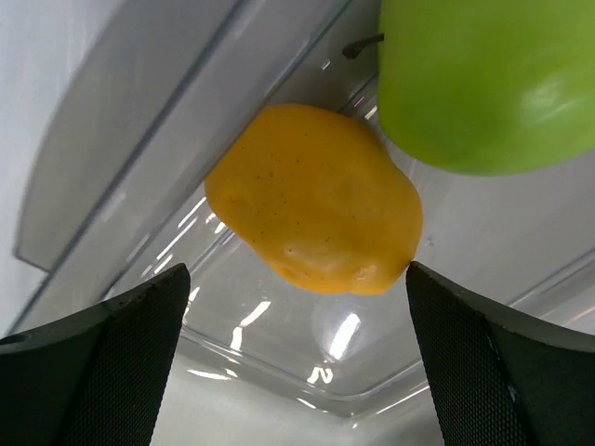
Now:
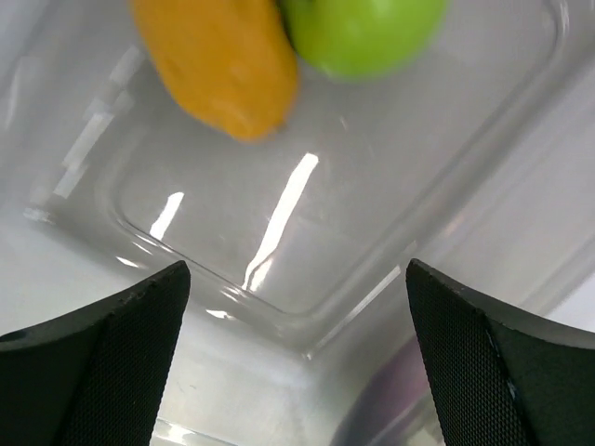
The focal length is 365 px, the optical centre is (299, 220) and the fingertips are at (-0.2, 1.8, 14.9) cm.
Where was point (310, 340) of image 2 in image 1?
[356, 411]
